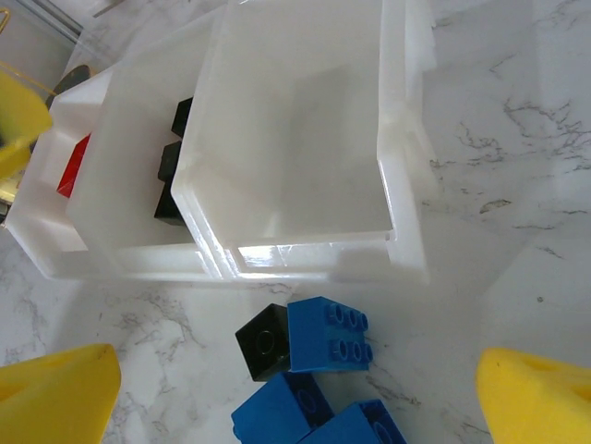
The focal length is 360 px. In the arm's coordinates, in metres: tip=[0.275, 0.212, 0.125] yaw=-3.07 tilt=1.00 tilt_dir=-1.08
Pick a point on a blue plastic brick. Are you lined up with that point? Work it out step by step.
Blue plastic brick: at (327, 339)
Where the gripper would land, going straight down: (418, 381)
Offset right in the image: about -0.025 m
Offset up in the image: about 0.016 m
Image right, in the arm's axes = (cos(yaw), sin(yaw)) = (cos(-3.07), sin(-3.07)) = (-0.997, -0.072)
Image up, in the arm's axes = (-sin(yaw), cos(yaw)) = (0.072, -0.997)
Move = offset right * image right + offset up * image up = -0.025 * (-0.997, -0.072) + 0.016 * (0.072, -0.997) = (0.026, -0.014) m
Target = tip + move = (0.275, 0.212) + (0.026, -0.014) = (0.301, 0.198) m
Distance to move = sqrt(0.026^2 + (-0.014)^2) = 0.030 m
Lined up (within 0.02 m)? 0.030 >= 0.02, so no
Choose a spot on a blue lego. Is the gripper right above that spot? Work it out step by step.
Blue lego: at (366, 423)
Where the gripper would land, going straight down: (418, 381)
Offset right in the image: about -0.016 m
Offset up in the image: about -0.018 m
Image right, in the arm's axes = (cos(yaw), sin(yaw)) = (cos(-3.07), sin(-3.07)) = (-0.997, -0.072)
Image up, in the arm's axes = (-sin(yaw), cos(yaw)) = (0.072, -0.997)
Move = offset right * image right + offset up * image up = -0.016 * (-0.997, -0.072) + (-0.018) * (0.072, -0.997) = (0.015, 0.019) m
Target = tip + move = (0.275, 0.212) + (0.015, 0.019) = (0.290, 0.231) m
Distance to move = sqrt(0.015^2 + 0.019^2) = 0.024 m
Lined up (within 0.02 m)? 0.024 >= 0.02, so no
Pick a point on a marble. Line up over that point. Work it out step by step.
Marble: at (508, 230)
Where the gripper would land, going straight down: (418, 381)
Offset right in the image: about 0.054 m
Offset up in the image: about 0.067 m
Image right, in the arm's axes = (cos(yaw), sin(yaw)) = (cos(-3.07), sin(-3.07)) = (-0.997, -0.072)
Image up, in the arm's axes = (-sin(yaw), cos(yaw)) = (0.072, -0.997)
Move = offset right * image right + offset up * image up = 0.054 * (-0.997, -0.072) + 0.067 * (0.072, -0.997) = (-0.049, -0.071) m
Target = tip + move = (0.275, 0.212) + (-0.049, -0.071) = (0.226, 0.141) m
Distance to move = sqrt((-0.049)^2 + (-0.071)^2) = 0.086 m
Already lined up (within 0.02 m)? 0.086 >= 0.02, so no
